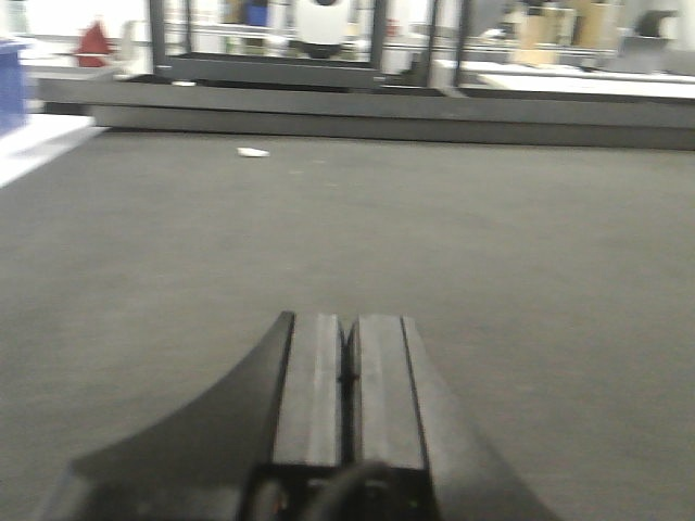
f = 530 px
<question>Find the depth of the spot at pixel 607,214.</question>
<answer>About 66.5 cm</answer>
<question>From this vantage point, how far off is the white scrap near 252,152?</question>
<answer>About 84.1 cm</answer>
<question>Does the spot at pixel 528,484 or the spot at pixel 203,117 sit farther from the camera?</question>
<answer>The spot at pixel 203,117</answer>
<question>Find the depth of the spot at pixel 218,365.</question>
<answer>About 34.8 cm</answer>
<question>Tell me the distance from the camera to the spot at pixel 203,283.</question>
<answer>About 45.1 cm</answer>
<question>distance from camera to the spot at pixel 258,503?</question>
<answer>About 6.6 cm</answer>
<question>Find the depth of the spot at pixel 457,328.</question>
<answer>About 40.2 cm</answer>
